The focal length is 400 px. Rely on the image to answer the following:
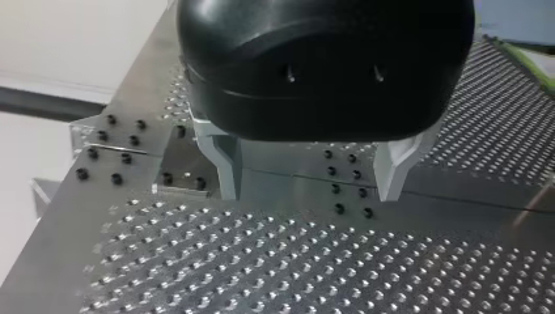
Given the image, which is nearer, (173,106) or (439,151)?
(173,106)

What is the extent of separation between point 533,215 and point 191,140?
40.2cm

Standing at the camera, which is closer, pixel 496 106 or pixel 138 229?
pixel 138 229

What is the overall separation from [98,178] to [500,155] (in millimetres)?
519

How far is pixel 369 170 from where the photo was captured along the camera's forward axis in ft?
1.519

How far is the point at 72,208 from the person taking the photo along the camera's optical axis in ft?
1.067

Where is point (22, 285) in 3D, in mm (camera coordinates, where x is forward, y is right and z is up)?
(267, -174, -78)

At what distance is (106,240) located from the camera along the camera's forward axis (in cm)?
31.0

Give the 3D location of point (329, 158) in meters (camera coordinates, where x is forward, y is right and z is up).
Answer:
(0.463, 0.055, 0.012)

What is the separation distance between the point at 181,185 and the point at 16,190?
0.468 ft

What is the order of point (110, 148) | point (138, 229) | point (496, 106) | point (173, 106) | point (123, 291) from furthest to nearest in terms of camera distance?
point (496, 106) → point (173, 106) → point (110, 148) → point (138, 229) → point (123, 291)

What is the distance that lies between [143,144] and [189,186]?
8.0 cm

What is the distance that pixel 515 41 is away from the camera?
1094 mm

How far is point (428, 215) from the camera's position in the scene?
42.4 cm

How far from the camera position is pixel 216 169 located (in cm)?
39.7

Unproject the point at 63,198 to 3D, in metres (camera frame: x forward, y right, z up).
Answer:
(0.332, -0.182, -0.024)

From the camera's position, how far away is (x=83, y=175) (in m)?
0.352

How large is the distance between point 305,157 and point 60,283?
270mm

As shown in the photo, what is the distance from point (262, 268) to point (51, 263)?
0.153m

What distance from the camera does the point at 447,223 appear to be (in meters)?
0.420

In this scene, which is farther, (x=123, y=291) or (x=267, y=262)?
(x=267, y=262)

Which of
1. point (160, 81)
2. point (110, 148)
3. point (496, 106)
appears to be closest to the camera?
point (110, 148)

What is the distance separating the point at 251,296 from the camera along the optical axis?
30.0cm
